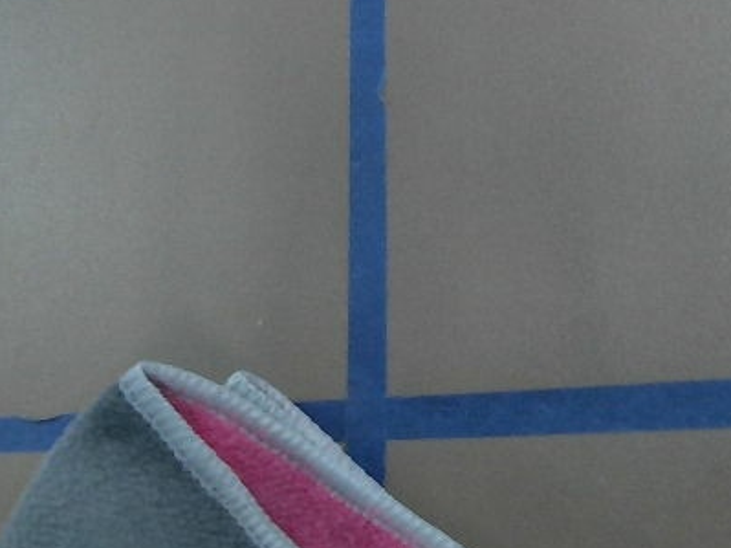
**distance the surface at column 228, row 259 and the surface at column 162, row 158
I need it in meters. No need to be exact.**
0.04

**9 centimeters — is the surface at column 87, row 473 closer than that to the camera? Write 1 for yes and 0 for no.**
0

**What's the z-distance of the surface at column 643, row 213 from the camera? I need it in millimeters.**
188

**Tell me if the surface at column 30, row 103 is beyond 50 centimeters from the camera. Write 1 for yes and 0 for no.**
0

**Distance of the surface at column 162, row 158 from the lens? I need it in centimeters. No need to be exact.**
24

